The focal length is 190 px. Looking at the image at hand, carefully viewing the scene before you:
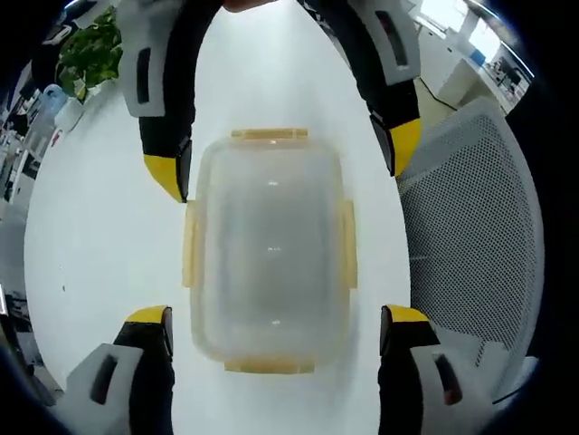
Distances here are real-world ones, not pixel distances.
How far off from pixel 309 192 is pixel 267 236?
0.066m

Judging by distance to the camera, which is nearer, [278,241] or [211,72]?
[278,241]

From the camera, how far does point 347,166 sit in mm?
217

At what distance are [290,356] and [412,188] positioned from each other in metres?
0.249

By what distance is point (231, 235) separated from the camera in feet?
0.640

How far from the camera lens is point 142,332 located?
57 mm

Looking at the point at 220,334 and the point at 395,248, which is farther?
the point at 395,248

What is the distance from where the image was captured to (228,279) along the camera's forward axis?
7.24 inches

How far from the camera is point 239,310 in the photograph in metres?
0.176

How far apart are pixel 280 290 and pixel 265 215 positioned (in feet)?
0.258

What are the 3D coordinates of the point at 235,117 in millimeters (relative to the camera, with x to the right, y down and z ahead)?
(-68, -141, 234)

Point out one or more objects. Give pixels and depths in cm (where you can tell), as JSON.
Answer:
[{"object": "lidded container", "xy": [269, 252], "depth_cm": 19.1}, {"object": "white table", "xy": [99, 217]}]

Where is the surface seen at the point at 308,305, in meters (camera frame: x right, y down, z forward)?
(0.025, 0.087, 0.178)

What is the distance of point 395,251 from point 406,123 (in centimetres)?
16.3

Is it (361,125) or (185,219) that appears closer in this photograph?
(185,219)

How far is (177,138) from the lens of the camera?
7.3cm

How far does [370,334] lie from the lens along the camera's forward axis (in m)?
0.169

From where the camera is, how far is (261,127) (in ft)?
0.750
